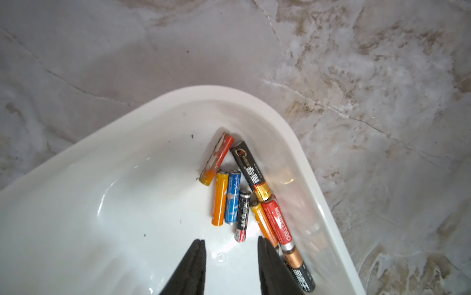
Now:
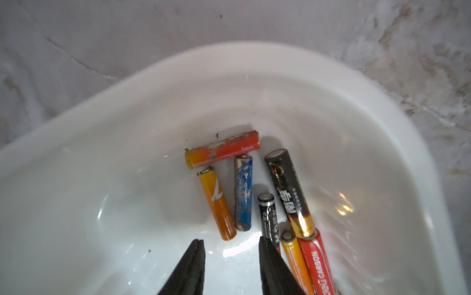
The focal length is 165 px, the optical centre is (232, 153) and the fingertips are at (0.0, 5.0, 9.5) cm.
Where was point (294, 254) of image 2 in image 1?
[260, 215]
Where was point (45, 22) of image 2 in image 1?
[45, 58]
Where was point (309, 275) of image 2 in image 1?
[273, 228]
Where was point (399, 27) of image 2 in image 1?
[305, 56]
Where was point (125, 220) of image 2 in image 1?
[122, 211]
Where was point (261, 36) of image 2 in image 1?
[217, 65]
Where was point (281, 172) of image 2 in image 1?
[245, 155]
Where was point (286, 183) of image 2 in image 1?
[249, 162]
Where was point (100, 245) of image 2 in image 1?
[100, 235]
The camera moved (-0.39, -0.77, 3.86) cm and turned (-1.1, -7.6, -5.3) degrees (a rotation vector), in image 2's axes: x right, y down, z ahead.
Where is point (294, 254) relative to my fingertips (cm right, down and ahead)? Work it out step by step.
In image 1: (260, 215)
Lens distortion: small
With the camera's turn undone = (260, 215) rotated by (1.1, 7.6, 5.3) degrees = (277, 217)
Disparity in y = 217 - 254 = -37 px
Pixels from centre = 217 - 153 = 64 px
Depth = (focal length * move down - pixels from centre * move ahead) / disparity = (165 * (-0.77) - 64 * 3.86) / (-37) = (-127.05 - 247.04) / (-37) = -374.09 / (-37) = 10.1 cm
Right of the camera ~ 3.8 cm
Down from the camera ~ 5.8 cm
Offset = (right, down, depth) - fingertips = (3.8, 5.8, 10.1) - (0.0, 5.0, 9.5) = (3.8, 0.8, 0.6) cm
Is that point where the fingertips would close? maybe
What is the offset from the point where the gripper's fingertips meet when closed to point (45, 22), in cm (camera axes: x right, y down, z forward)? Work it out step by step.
In image 1: (45, 58)
Lens distortion: small
With the camera's turn undone = (45, 58) rotated by (1.1, 7.6, 5.3) degrees = (95, 52)
Disparity in x = 95 - 45 = 50 px
Pixels from centre = 95 - 232 = -137 px
Depth = (focal length * move right - pixels from centre * move ahead) / disparity = (165 * (-0.39) - (-137) * 3.86) / 50 = (-64.35 - (-528.82)) / 50 = 464.47 / 50 = 9.3 cm
Right of the camera ~ -10.5 cm
Down from the camera ~ -6.9 cm
Offset = (right, down, depth) - fingertips = (-10.5, -6.9, 9.3) - (0.0, 5.0, 9.5) = (-10.5, -11.9, -0.2) cm
Is that point where the fingertips would close? no
